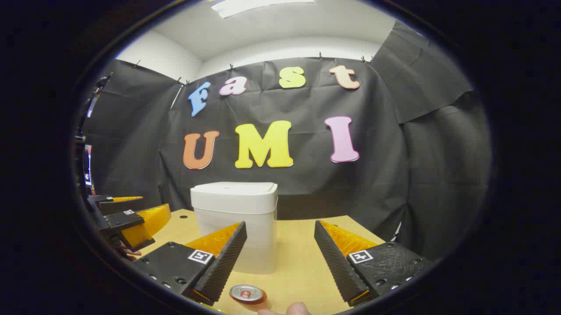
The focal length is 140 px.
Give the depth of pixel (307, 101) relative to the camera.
32.2in
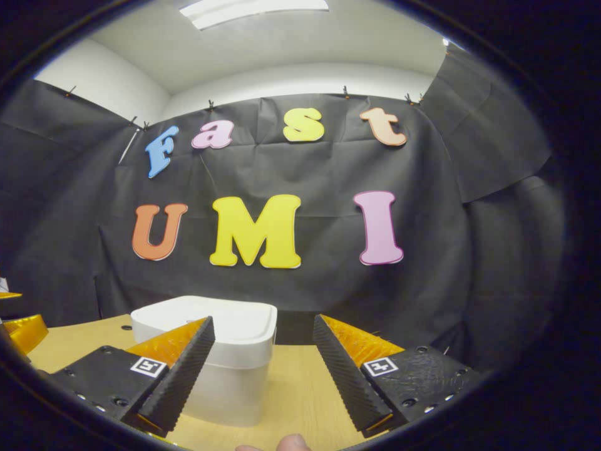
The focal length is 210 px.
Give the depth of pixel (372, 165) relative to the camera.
29.6in
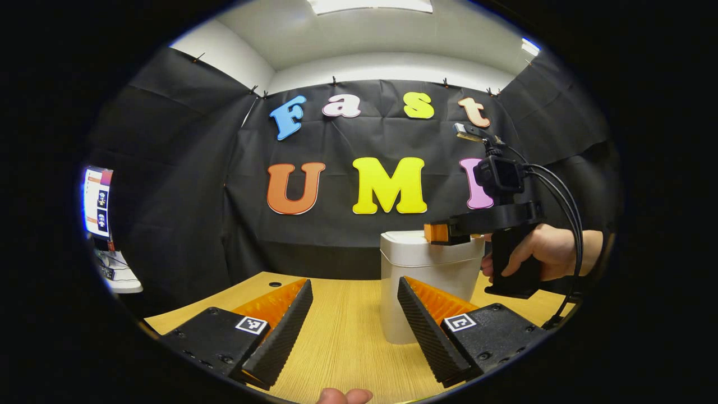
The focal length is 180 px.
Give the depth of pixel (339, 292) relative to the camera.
23.1in
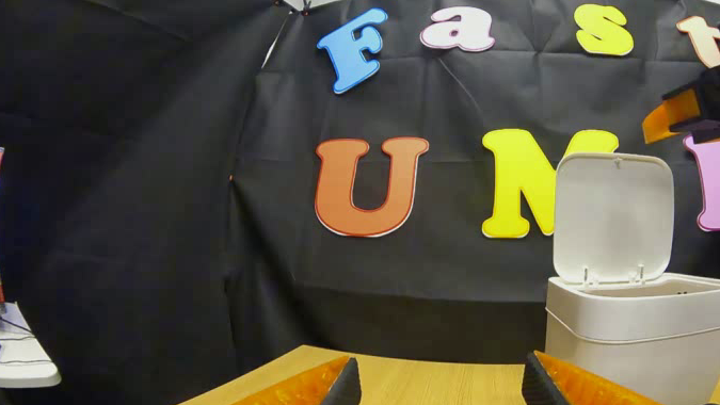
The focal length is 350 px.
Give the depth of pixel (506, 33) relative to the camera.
31.5in
